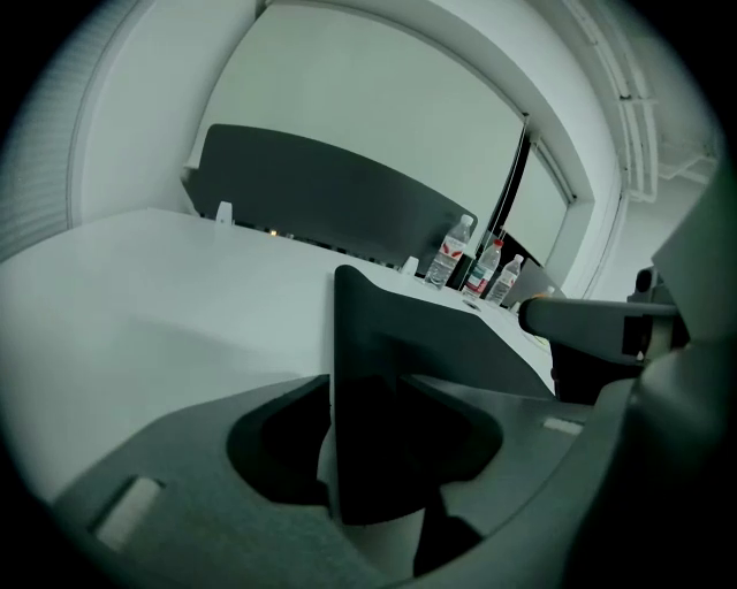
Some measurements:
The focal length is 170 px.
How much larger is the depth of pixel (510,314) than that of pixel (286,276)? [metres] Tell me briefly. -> Approximately 0.401 m.
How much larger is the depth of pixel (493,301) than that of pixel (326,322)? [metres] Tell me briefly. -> Approximately 0.405 m.
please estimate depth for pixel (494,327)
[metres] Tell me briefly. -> Approximately 0.415 m.
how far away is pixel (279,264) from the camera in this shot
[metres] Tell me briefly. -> 0.283 m from the camera.
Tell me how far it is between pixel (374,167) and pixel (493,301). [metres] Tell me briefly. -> About 0.634 m apart.
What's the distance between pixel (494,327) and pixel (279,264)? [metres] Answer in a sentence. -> It's about 0.541 m.
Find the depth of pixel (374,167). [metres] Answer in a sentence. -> The camera is 0.370 m from pixel (374,167).
